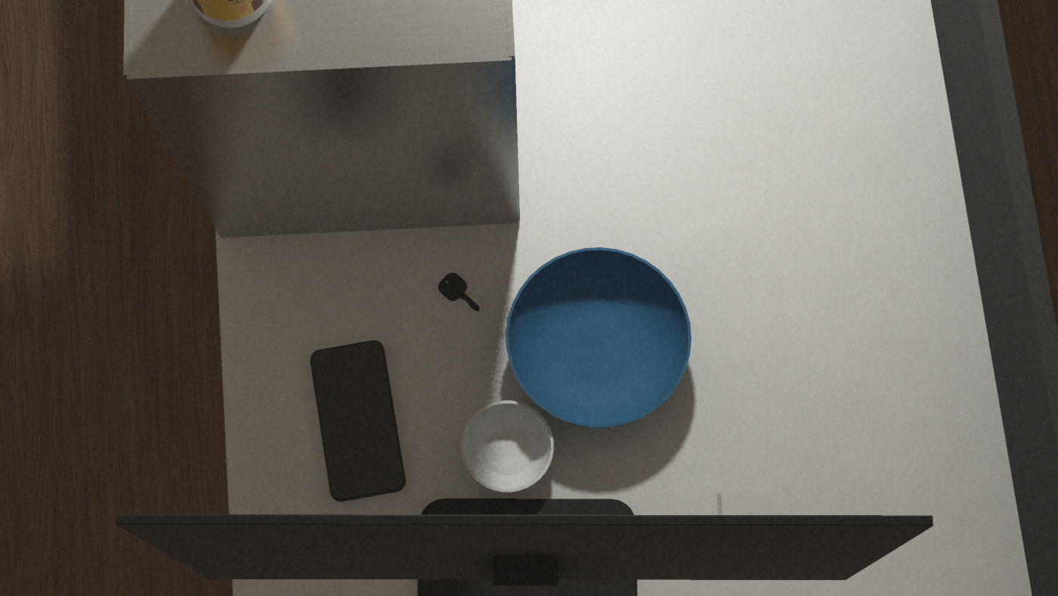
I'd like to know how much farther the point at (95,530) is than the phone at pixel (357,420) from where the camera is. about 1.9 ft
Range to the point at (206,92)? about 4.7 ft
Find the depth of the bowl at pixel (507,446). about 5.8 ft
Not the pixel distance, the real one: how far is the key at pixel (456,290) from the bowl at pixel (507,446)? about 0.6 ft
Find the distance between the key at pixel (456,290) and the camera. about 5.9 ft
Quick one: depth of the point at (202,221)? about 8.1 ft
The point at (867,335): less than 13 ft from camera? yep
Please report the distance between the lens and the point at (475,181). about 5.6 ft
